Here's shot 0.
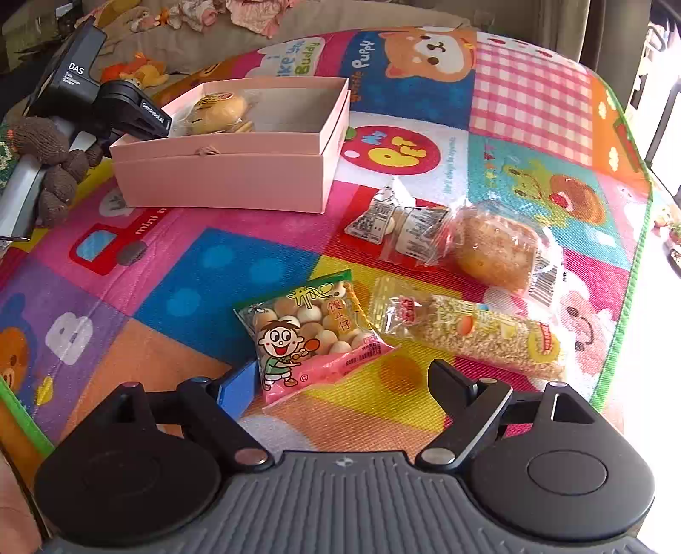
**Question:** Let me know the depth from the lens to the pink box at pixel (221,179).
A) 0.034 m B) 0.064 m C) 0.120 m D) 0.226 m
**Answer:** D

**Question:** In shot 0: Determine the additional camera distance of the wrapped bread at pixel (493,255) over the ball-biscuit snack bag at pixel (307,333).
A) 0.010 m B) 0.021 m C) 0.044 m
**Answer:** C

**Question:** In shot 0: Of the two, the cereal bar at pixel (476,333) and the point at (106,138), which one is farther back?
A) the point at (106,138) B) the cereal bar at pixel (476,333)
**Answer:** A

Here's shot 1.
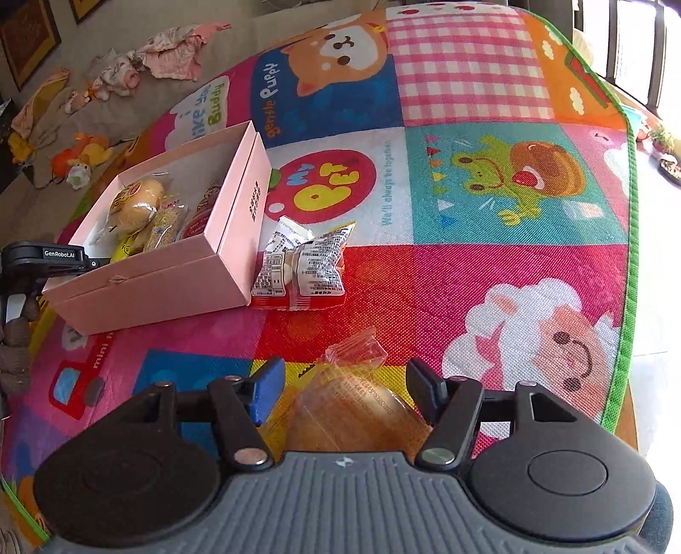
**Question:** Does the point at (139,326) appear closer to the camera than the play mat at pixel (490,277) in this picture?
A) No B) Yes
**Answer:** A

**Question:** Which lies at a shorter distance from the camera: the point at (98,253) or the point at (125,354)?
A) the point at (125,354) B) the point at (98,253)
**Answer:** A

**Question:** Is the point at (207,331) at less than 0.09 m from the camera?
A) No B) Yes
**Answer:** A

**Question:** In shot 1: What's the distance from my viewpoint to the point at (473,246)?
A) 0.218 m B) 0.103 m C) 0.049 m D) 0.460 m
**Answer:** A

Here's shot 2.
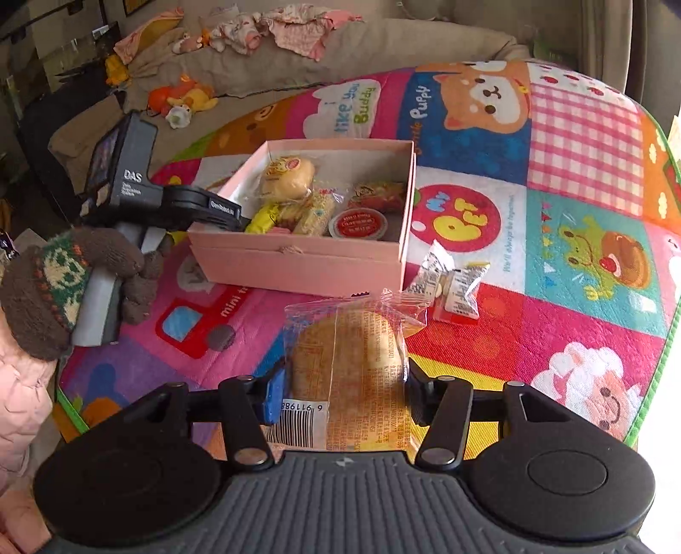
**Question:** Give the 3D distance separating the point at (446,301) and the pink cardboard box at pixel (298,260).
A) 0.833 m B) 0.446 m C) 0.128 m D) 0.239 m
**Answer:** C

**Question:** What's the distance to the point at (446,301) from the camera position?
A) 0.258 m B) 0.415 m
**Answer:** A

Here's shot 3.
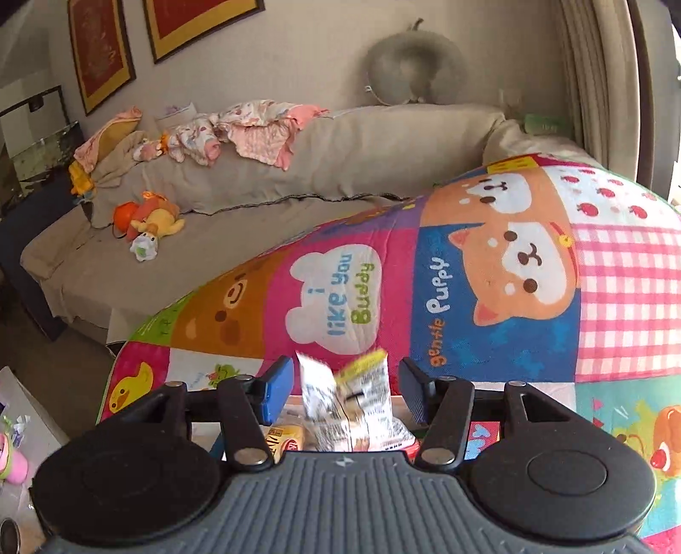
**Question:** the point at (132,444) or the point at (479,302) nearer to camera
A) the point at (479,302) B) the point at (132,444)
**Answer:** B

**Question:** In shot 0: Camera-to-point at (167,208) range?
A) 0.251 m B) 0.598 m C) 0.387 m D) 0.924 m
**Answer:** A

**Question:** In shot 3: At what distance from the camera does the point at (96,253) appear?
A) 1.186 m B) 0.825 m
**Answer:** A

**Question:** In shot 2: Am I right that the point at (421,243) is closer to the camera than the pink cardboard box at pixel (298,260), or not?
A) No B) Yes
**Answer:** A

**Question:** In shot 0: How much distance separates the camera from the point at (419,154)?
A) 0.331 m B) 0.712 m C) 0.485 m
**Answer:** A

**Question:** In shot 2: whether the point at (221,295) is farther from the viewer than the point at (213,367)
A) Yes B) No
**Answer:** A

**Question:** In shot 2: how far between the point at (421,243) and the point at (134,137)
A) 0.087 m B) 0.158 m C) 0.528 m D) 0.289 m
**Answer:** D

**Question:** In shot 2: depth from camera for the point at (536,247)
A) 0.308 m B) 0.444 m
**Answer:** A

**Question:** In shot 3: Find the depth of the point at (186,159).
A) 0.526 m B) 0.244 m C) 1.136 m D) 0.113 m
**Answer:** C

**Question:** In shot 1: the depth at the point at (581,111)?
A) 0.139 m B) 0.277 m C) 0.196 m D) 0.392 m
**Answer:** B

